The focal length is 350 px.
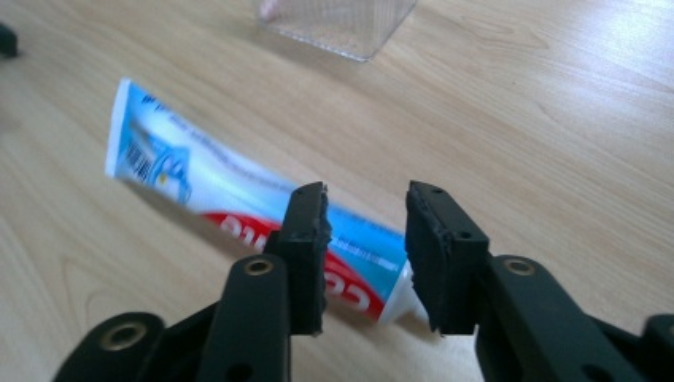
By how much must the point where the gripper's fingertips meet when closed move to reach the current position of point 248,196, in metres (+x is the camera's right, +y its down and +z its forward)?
(-0.047, -0.004, 0.037)

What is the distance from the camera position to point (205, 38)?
0.262 m

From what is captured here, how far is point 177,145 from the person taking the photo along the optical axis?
0.548ft

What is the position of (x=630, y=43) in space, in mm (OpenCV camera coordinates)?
(187, -93, 218)

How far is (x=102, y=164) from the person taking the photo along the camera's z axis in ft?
0.701

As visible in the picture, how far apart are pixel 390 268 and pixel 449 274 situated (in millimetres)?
55

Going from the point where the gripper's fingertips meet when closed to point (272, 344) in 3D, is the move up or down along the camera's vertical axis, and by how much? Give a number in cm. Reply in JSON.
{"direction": "down", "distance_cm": 1.6}

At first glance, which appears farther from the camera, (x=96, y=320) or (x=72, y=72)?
(x=72, y=72)

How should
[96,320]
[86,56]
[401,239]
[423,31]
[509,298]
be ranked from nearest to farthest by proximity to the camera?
[509,298] < [401,239] < [96,320] < [423,31] < [86,56]

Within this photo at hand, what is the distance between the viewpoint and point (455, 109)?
0.679 feet

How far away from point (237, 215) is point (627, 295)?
0.565 feet

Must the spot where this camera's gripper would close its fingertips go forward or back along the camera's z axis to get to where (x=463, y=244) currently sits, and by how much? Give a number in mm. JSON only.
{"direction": "back", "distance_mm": 41}

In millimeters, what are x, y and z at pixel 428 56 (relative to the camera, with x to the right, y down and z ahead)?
(61, -89, 230)

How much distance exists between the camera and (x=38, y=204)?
204 mm

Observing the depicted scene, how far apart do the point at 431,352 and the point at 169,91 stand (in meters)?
0.228

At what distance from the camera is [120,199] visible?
0.199 meters

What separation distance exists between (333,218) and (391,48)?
0.492ft

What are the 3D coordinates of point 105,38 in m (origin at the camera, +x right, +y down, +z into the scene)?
(-0.185, -0.122, 0.275)

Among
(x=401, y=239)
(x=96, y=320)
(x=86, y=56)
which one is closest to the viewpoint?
(x=401, y=239)

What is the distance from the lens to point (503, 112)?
0.203 meters

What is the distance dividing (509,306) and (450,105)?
16.9 cm

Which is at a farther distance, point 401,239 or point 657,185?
point 657,185

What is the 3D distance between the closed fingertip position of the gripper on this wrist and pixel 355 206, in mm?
71

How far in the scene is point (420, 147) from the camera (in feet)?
0.644

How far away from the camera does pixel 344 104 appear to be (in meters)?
0.217

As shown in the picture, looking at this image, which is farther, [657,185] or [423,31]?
[423,31]

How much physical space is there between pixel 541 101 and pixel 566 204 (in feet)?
0.224
